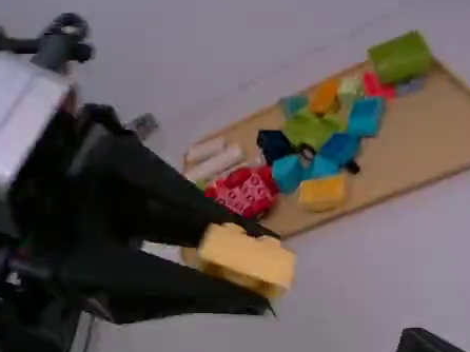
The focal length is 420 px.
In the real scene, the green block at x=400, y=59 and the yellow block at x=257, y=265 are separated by 0.48 metres, point to point.
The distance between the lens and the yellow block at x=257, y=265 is 0.15 metres.
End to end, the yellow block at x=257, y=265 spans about 0.04 metres.
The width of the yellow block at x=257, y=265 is 0.02 metres.
